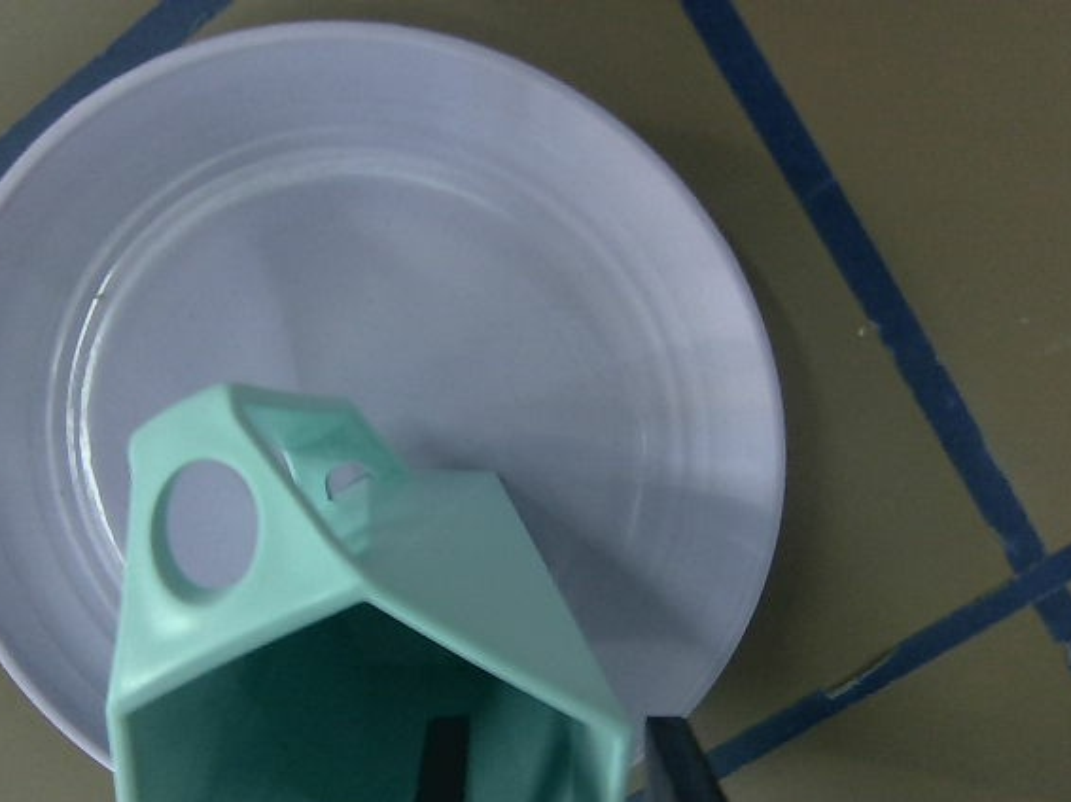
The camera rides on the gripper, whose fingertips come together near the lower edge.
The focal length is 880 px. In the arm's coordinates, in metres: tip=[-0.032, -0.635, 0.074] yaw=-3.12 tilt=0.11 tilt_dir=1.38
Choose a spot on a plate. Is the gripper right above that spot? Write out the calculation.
Plate: at (377, 216)
Going straight down, the gripper lands at: (557, 772)
Gap right in the image ≈ -0.038 m
Gap up in the image ≈ 0.102 m
Image right, in the arm's axes = (cos(yaw), sin(yaw)) = (cos(-3.12), sin(-3.12)) = (-1.000, -0.022)
Image up, in the arm's axes = (-sin(yaw), cos(yaw)) = (0.022, -1.000)
Move = gap right × image right + gap up × image up = -0.038 × (-1.000, -0.022) + 0.102 × (0.022, -1.000) = (0.040, -0.101) m
Goal = tip + move = (-0.032, -0.635) + (0.040, -0.101) = (0.008, -0.736) m
Length of the move = √(0.040² + (-0.101)²) = 0.109 m
Lined up (within 0.02 m)? 0.109 ≥ 0.02, so no
